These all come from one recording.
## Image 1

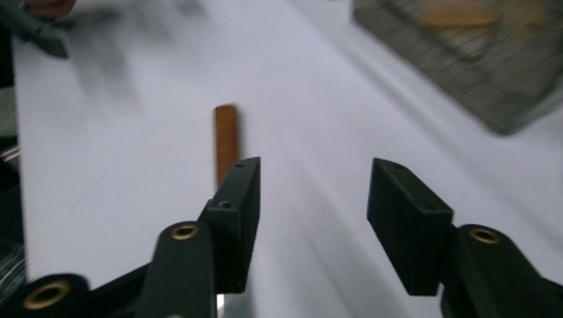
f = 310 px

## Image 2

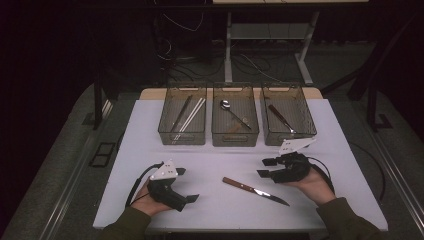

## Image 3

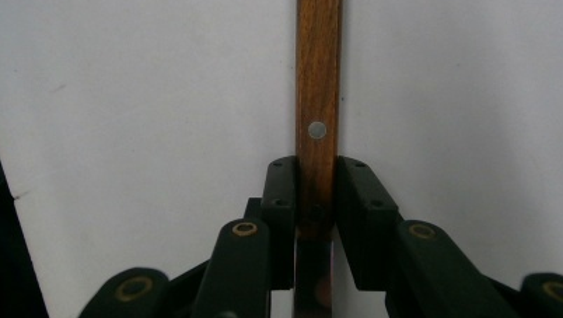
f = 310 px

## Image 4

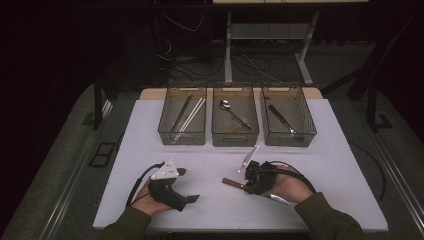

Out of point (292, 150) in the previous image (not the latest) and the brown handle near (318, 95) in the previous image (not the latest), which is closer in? The brown handle near (318, 95) in the previous image (not the latest)
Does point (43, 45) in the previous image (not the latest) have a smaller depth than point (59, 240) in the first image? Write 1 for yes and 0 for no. 1
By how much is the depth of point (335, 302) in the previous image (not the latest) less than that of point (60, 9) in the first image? 16.7 cm
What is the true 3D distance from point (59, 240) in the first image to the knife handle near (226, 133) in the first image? 11.5 cm
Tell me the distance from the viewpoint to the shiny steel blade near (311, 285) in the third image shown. 8.8 cm
